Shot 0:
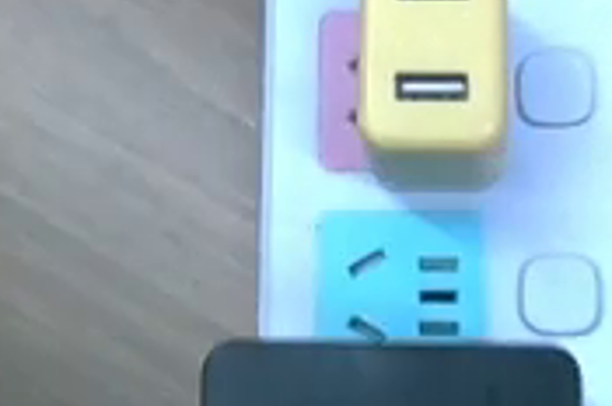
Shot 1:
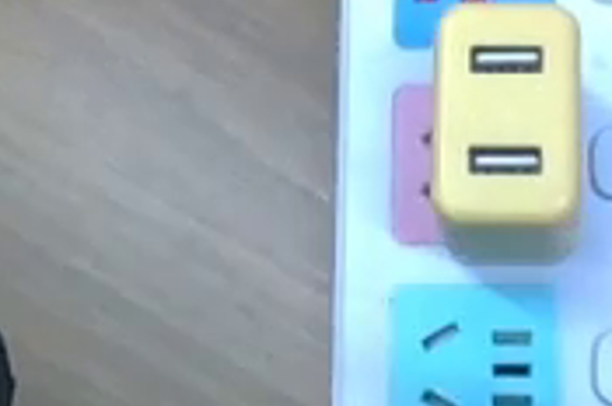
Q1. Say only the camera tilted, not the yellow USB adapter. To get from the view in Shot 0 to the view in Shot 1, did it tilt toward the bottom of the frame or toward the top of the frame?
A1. toward the top of the frame

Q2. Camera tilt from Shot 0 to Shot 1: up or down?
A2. up

